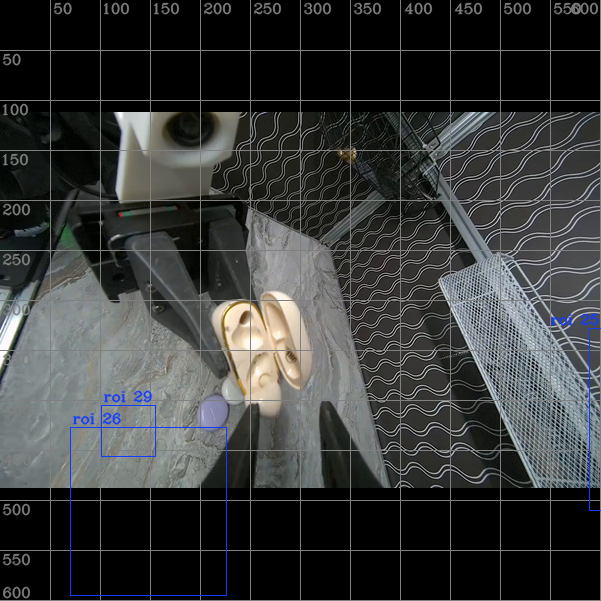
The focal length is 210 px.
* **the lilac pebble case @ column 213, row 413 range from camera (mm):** 338
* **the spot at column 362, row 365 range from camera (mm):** 702
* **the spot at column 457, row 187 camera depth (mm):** 575
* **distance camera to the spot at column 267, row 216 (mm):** 757
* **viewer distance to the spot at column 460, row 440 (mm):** 491
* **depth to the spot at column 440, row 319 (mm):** 562
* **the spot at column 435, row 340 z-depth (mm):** 563
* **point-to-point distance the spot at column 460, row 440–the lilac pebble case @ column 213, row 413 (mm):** 563
